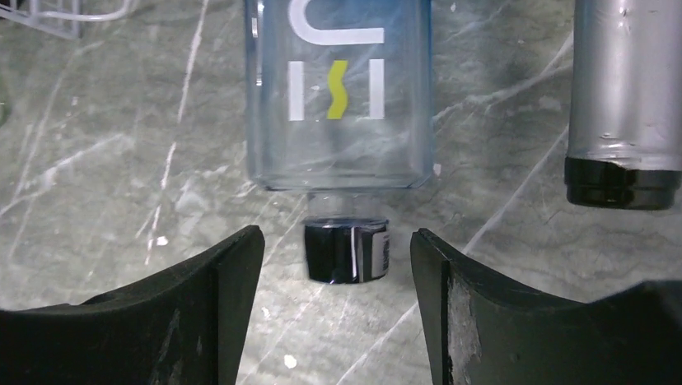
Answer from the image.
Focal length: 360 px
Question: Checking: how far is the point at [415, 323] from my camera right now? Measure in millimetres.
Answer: About 171 millimetres from the camera.

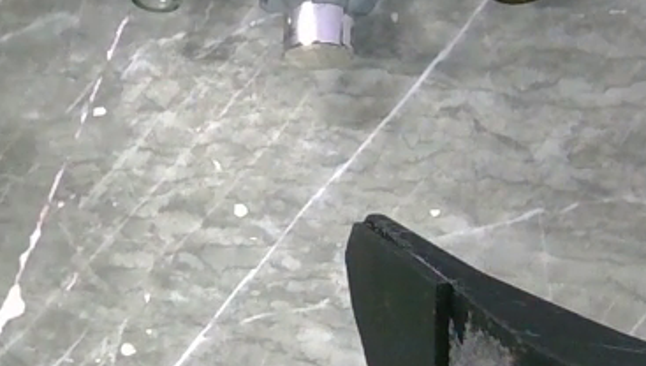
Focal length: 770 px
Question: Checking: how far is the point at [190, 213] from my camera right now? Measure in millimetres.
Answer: About 412 millimetres from the camera.

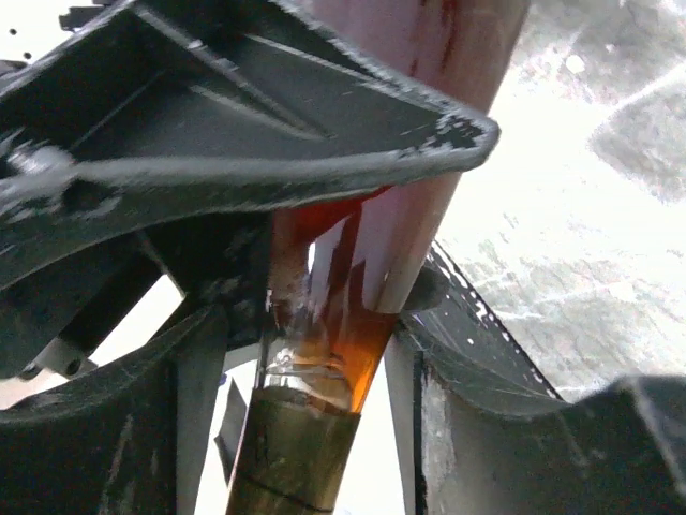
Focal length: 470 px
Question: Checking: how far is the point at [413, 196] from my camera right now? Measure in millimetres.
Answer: About 114 millimetres from the camera.

